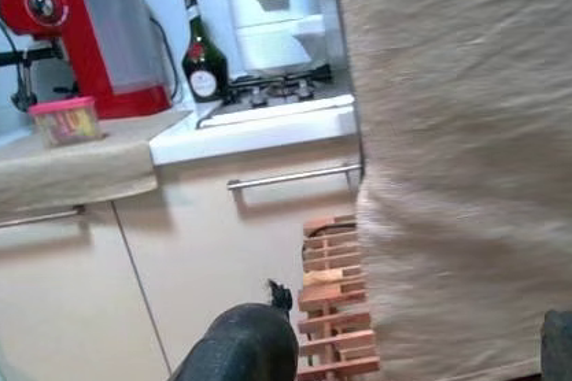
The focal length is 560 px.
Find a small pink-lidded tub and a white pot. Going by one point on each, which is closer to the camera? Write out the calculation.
Small pink-lidded tub: at (65, 118), depth ≈ 87.6 cm
White pot: at (275, 15), depth ≈ 102.7 cm
Comparison: 87.6 < 102.7
Closer: small pink-lidded tub
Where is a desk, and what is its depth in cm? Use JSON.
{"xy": [69, 165], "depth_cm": 83.6}
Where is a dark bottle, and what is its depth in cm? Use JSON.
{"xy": [202, 54], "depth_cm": 115.2}
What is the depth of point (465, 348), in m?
0.453
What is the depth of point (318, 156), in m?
0.872
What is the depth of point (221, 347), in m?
0.076
